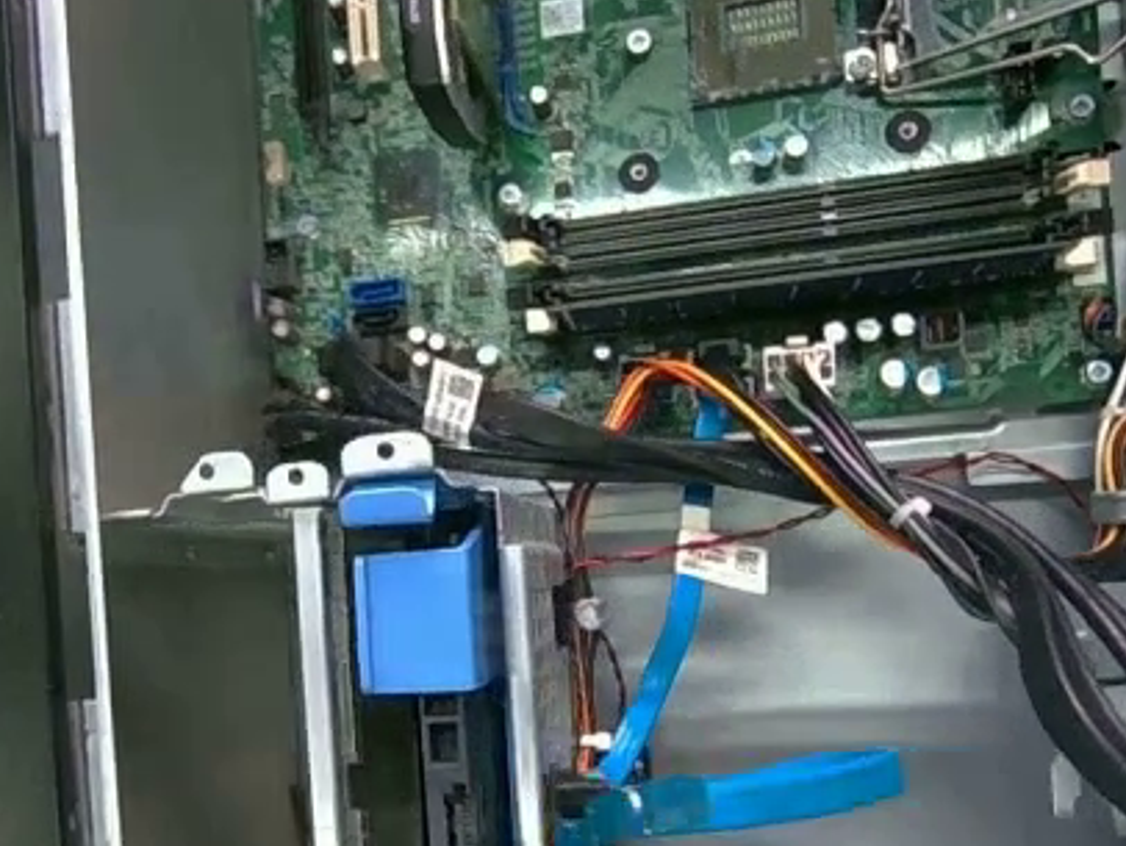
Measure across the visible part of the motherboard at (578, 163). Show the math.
Actual span ≈ 24.2 cm
Opposite edges: (262, 163), (1107, 163)
Span in the image = 1107 − 262 = 845 px
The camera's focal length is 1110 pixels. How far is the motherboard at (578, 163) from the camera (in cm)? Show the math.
Distance = focal length × actual span ÷ span in the image = 1110 × 24.2 ÷ 845 = 31.8 cm
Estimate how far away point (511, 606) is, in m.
0.211
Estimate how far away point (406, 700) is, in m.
0.210
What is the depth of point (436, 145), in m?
0.347
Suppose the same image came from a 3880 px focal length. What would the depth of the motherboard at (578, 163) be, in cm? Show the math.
Distance = focal length × actual span ÷ span in the image = 3880 × 24.2 ÷ 845 = 111.1 cm
